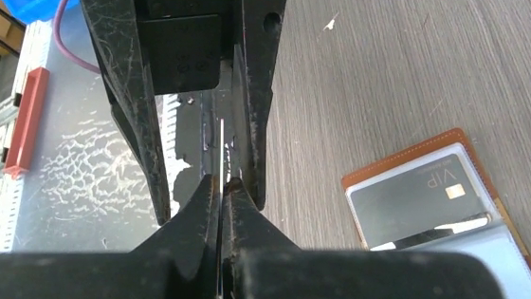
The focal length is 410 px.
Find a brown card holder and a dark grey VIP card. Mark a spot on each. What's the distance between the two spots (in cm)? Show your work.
Brown card holder: pixel (410, 154), depth ~ 32.4 cm
Dark grey VIP card: pixel (424, 200), depth ~ 30.3 cm
Gap in the image plane ~ 3.3 cm
Depth gap = 32.4 - 30.3 = 2.1 cm
Distance = sqrt(gap in the image plane**2 + depth gap**2) = sqrt(3.3**2 + 2.1**2) = 3.9 cm
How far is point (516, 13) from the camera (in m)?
0.32
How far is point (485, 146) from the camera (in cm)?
30.1
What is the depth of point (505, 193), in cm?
28.4
